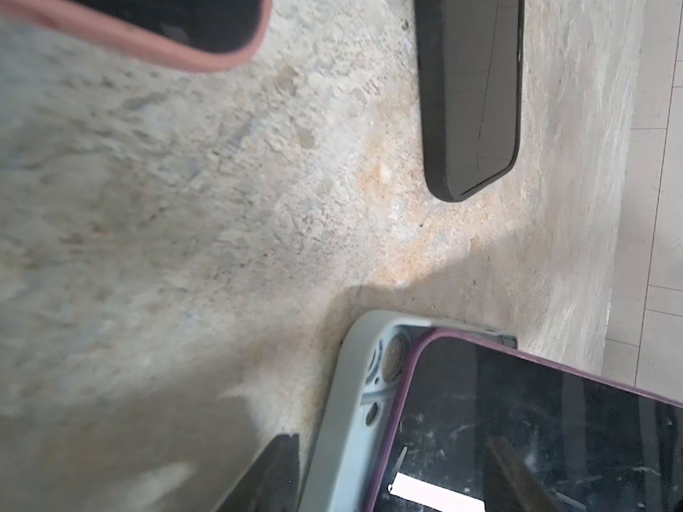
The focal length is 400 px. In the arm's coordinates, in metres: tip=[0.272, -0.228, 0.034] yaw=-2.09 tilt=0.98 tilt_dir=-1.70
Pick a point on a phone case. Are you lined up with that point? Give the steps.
Phone case: at (347, 402)
Where the gripper would land if it went straight down: (304, 414)
Offset right in the image ≈ 0.010 m
Offset up in the image ≈ 0.001 m
Image right, in the arm's axes = (cos(yaw), sin(yaw)) = (cos(-2.09), sin(-2.09)) = (-0.496, -0.868)
Image up, in the arm's axes = (-sin(yaw), cos(yaw)) = (0.868, -0.496)
Move = offset right × image right + offset up × image up = 0.010 × (-0.496, -0.868) + 0.001 × (0.868, -0.496) = (-0.004, -0.009) m
Goal = tip + move = (0.272, -0.228) + (-0.004, -0.009) = (0.268, -0.237) m
Length of the move = √((-0.004)² + (-0.009)²) = 0.010 m
Lined up (within 0.02 m)? 0.010 < 0.02, so yes
